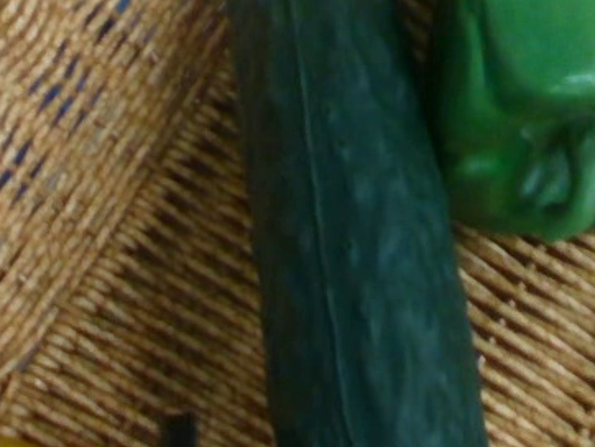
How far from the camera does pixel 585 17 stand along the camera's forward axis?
19.1cm

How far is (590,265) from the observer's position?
9.25 inches

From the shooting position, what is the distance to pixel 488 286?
232 mm

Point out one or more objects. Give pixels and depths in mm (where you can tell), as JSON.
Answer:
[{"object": "long dark-green cucumber", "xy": [357, 275]}, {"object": "glossy green bell pepper", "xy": [579, 41], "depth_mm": 190}]

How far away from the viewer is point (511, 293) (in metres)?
0.232

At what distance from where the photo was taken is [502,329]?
0.754ft

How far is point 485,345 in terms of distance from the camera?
0.749 feet

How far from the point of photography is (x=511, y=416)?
0.226 metres
